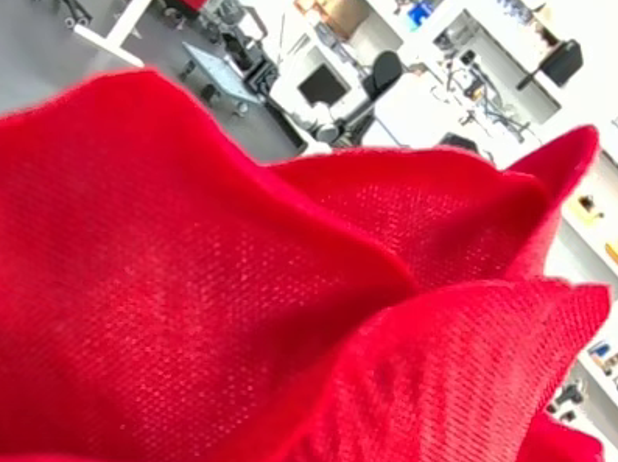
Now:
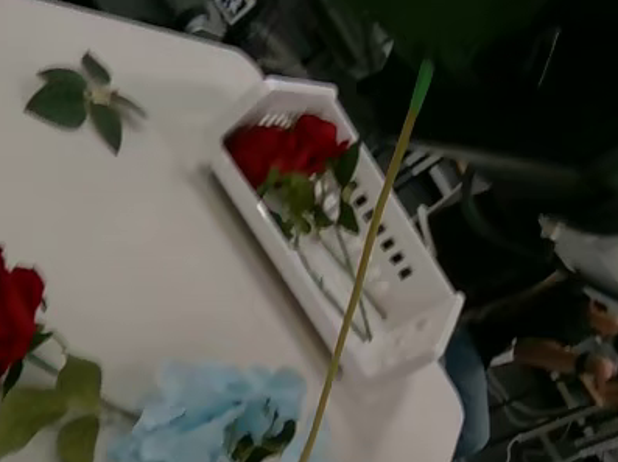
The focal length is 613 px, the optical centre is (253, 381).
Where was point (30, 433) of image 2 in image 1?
out of view
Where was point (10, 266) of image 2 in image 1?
out of view
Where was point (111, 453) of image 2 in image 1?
out of view
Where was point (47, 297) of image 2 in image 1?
out of view
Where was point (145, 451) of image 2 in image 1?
out of view
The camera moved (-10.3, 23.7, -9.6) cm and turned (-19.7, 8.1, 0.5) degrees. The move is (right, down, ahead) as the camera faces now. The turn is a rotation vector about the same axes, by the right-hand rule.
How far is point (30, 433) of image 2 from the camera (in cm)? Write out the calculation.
In image 1: out of view, so can't triangulate
Estimated depth ≈ 38.0 cm
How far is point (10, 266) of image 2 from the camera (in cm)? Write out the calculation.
In image 1: out of view, so can't triangulate
Estimated depth ≈ 43.2 cm
